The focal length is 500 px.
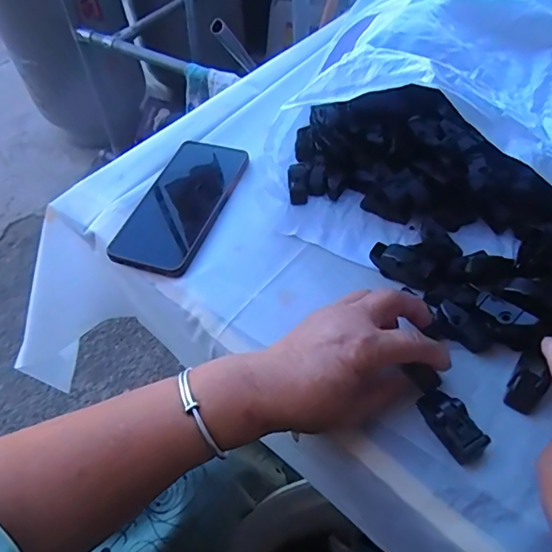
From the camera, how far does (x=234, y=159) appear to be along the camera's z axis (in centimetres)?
51.3

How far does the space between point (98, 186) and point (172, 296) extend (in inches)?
6.51

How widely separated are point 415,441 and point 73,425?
0.732ft

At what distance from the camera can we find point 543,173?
0.323m

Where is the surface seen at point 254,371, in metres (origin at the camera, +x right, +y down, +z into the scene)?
(-0.014, 0.060, 0.312)

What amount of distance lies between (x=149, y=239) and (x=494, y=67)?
12.62 inches

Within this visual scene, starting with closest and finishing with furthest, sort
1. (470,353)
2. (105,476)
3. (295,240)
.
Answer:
(105,476)
(470,353)
(295,240)

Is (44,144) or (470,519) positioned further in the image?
(44,144)

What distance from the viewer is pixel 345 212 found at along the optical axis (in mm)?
472

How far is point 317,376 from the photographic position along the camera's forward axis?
1.012ft

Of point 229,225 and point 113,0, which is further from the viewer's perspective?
point 113,0

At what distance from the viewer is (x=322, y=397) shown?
0.306 m

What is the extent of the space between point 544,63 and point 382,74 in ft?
0.493

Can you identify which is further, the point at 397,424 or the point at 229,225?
the point at 229,225

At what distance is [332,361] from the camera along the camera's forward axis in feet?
1.019

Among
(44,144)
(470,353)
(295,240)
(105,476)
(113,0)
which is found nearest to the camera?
(105,476)

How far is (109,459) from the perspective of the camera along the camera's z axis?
286 millimetres

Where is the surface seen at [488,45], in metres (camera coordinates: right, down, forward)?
(0.170, -0.184, 0.398)

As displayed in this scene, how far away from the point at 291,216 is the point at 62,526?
308 millimetres

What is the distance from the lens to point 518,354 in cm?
37.2

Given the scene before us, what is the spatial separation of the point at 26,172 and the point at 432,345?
4.481ft

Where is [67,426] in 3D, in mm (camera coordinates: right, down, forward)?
(-127, 91, 303)

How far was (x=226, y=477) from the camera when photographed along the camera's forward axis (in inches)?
17.56
